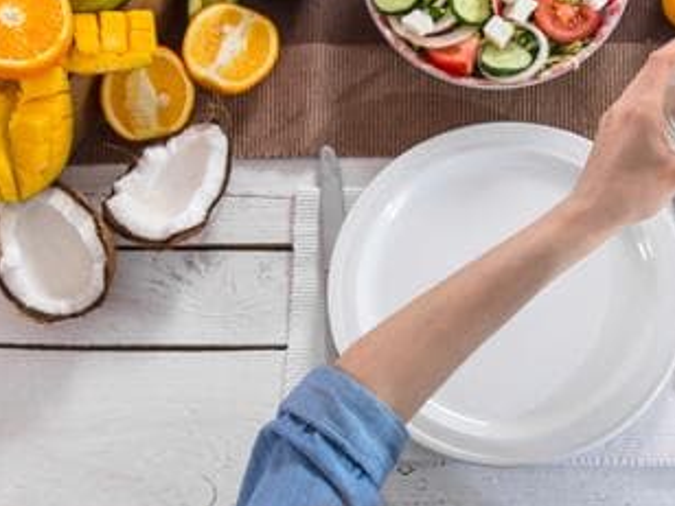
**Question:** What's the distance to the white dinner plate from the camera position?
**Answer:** 126 centimetres

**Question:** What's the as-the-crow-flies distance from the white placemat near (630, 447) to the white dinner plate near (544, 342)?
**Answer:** 10 centimetres

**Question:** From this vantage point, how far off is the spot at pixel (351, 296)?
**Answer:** 125 centimetres

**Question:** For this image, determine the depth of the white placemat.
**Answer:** 124 centimetres

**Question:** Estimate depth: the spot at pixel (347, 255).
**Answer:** 125 centimetres

